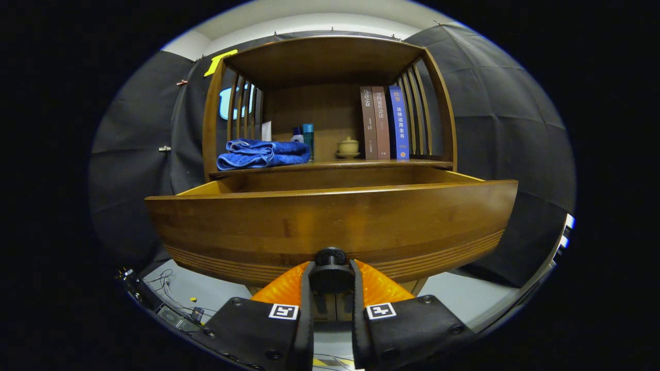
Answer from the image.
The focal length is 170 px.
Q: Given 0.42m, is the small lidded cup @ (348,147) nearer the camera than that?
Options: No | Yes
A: No
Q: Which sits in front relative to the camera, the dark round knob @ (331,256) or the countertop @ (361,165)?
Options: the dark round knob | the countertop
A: the dark round knob
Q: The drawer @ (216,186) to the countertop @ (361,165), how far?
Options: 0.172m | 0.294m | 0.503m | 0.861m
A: 0.294m
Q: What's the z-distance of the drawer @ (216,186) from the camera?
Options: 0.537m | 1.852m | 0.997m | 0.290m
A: 0.290m
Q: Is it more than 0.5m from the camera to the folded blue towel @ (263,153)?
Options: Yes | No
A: No
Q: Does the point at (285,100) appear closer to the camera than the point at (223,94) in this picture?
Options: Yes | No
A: Yes
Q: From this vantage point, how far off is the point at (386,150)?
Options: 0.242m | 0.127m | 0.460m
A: 0.460m
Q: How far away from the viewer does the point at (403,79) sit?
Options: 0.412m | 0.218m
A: 0.412m
